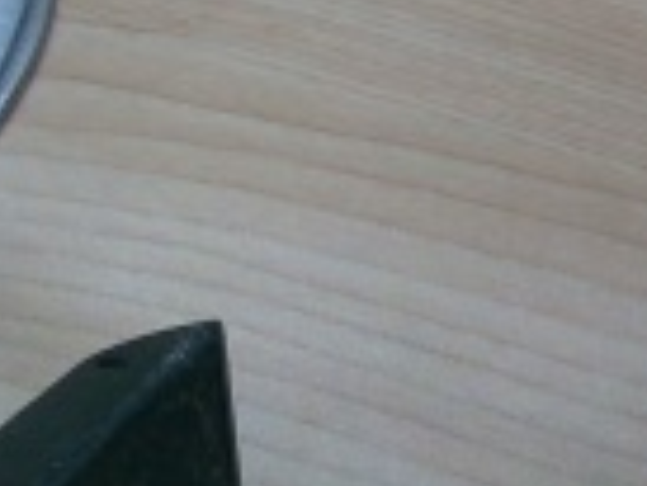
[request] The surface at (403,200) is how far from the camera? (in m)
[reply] 0.172 metres
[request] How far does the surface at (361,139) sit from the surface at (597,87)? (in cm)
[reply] 4.2 centimetres
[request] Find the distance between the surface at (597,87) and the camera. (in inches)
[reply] 7.0 inches
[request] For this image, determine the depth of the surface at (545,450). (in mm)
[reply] 144 millimetres
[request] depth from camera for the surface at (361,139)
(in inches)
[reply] 7.1 inches
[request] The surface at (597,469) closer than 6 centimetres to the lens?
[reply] nope
